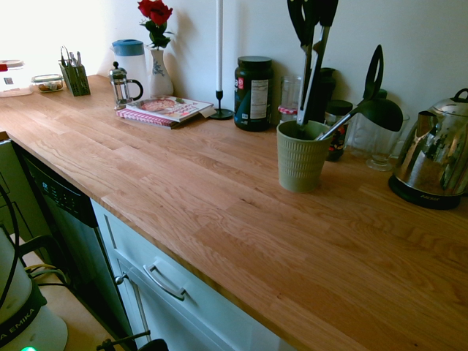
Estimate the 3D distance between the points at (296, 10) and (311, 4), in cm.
3.3
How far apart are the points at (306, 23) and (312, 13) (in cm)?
1.8
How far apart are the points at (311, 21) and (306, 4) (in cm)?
3.7
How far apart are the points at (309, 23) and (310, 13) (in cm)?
2.0
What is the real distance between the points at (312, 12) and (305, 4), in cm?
2.1
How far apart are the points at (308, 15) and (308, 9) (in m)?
0.011
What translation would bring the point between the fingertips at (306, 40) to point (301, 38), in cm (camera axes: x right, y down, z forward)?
-1.1, 0.1, -1.0
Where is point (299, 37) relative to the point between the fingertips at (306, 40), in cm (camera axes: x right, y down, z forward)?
-1.5, -0.2, -0.9
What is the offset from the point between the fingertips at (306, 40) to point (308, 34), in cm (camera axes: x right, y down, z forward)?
-0.1, -0.1, -2.4
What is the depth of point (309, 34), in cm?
54.9
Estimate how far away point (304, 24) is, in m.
0.534
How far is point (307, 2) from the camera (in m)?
0.498
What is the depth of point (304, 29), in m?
0.542
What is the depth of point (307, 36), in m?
0.550
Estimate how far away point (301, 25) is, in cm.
54.1
